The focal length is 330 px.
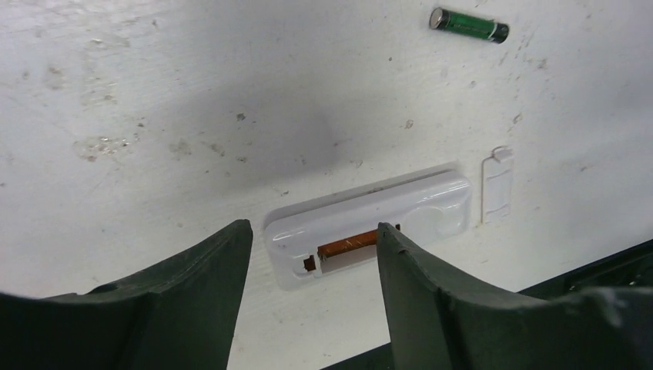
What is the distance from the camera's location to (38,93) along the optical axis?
0.449 ft

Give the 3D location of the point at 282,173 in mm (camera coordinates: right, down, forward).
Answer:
(-23, -9, 184)

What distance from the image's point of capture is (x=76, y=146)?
0.491 feet

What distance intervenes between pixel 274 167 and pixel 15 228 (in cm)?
12.8

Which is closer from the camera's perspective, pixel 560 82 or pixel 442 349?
pixel 442 349

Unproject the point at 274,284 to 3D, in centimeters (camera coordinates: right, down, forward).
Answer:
(-3.3, 6.3, 22.0)

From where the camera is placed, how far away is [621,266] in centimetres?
32.5

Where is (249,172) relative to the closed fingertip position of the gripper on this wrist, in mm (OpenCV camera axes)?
(-35, -26, 29)

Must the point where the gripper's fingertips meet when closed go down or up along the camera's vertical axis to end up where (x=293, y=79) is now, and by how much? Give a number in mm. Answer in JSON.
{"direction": "up", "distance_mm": 70}

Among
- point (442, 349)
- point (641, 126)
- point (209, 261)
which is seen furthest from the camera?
point (641, 126)

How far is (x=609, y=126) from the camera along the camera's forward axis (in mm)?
238

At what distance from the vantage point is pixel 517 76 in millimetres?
197

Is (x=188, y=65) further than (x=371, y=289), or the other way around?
(x=371, y=289)

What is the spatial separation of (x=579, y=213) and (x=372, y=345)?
20.7cm

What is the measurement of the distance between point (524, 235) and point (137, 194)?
0.920 ft

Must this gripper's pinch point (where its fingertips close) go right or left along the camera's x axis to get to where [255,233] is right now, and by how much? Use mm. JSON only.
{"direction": "left", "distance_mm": 36}

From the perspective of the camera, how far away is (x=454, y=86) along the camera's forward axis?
189 mm

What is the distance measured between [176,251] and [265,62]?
0.12m

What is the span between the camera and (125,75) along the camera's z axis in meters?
0.14

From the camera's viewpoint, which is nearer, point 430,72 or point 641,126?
point 430,72

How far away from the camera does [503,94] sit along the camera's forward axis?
0.20 meters

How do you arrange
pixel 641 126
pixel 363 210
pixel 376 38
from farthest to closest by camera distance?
pixel 641 126 > pixel 363 210 > pixel 376 38

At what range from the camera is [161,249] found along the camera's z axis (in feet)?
0.61

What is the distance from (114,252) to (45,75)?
3.62 inches

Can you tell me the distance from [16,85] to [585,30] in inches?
11.45

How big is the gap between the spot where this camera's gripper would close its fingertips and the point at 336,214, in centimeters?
4.6

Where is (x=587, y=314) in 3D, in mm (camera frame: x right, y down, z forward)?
(28, 13, 35)
